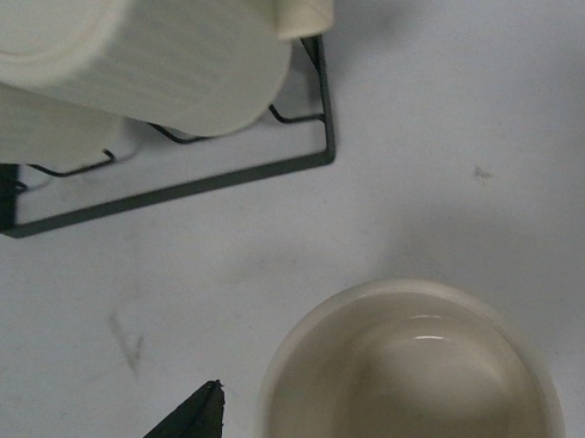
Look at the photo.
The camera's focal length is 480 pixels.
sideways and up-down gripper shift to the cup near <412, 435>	Right 1.7 cm / down 10.8 cm
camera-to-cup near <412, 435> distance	22.6 cm
